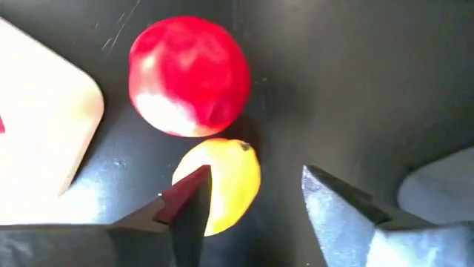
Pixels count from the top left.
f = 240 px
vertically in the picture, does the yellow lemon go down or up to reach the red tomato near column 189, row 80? up
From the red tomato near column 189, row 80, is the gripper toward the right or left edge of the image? right
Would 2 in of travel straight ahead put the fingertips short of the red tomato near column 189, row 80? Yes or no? No
